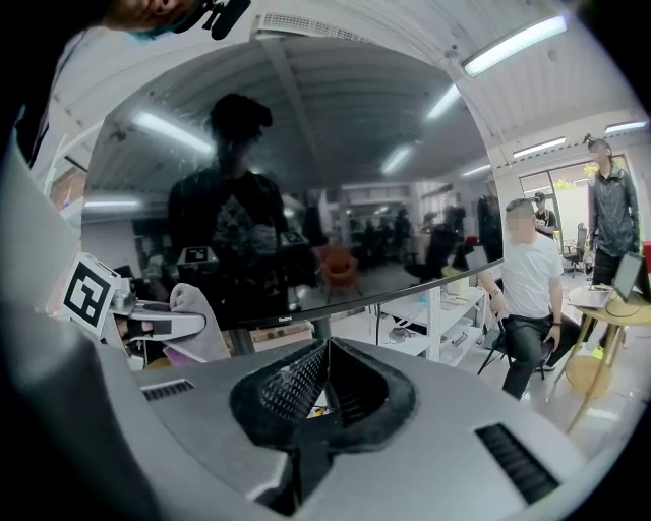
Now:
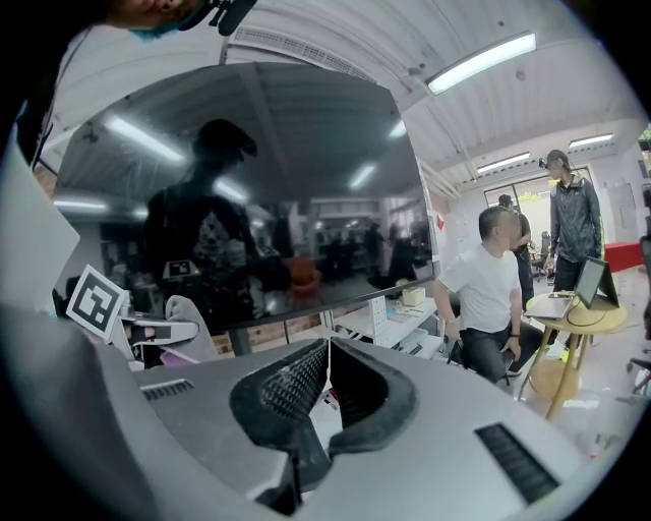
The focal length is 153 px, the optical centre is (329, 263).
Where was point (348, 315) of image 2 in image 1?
[392, 303]
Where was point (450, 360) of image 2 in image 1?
[493, 350]
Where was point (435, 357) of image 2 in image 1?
[473, 349]
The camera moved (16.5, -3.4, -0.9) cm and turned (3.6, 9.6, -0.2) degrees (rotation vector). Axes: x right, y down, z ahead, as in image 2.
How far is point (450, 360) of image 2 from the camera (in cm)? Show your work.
Match in image 1: (493, 350)
Lens distortion: too large to triangulate
Estimated depth: about 80.6 cm
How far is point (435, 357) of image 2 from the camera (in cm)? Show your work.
Match in image 1: (473, 349)
Lens distortion: too large to triangulate
Estimated depth: about 132.9 cm
